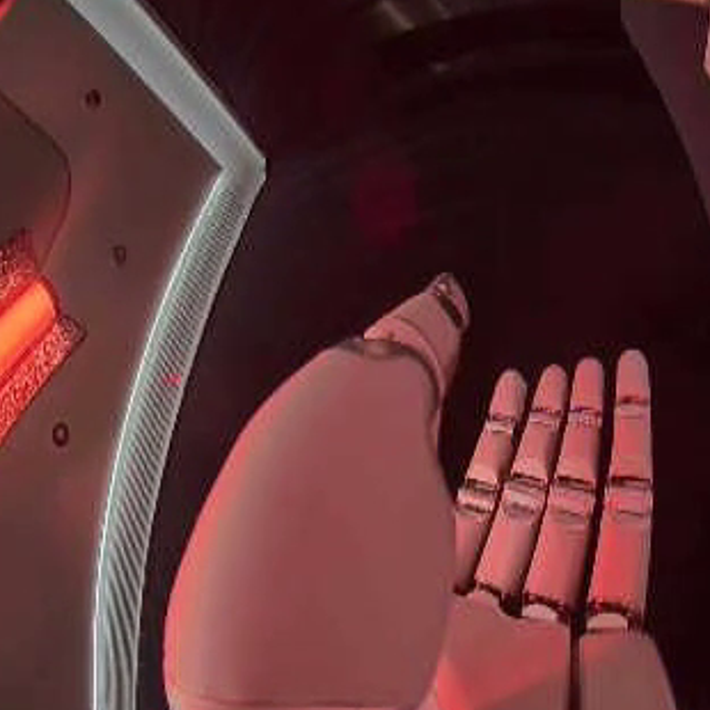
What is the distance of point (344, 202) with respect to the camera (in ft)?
3.58

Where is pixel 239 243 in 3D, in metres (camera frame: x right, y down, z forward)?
(-0.586, -0.454, 1.512)

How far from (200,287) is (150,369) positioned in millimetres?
385

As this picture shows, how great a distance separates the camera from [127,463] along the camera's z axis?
115.3 centimetres

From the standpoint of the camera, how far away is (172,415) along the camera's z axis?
4.301 ft

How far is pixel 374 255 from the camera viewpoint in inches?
35.26

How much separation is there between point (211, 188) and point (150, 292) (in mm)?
526

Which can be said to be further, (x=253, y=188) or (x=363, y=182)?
(x=253, y=188)

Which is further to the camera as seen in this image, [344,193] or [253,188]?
[253,188]

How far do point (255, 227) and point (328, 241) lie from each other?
594 mm

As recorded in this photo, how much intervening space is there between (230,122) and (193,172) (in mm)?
301

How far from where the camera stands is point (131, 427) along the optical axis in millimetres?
1189

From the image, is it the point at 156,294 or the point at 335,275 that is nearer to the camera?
the point at 335,275

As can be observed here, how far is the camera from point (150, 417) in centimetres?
124.6

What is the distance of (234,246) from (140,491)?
40.65 inches

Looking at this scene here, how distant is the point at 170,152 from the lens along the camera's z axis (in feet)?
4.22

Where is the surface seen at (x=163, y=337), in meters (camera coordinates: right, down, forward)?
(-0.880, -0.087, 1.309)

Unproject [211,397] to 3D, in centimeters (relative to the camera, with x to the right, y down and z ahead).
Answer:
(-56.7, 11.8, 116.7)

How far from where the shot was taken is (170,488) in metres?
1.17

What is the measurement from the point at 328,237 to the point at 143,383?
96.0 cm

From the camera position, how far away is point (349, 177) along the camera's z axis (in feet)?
3.75
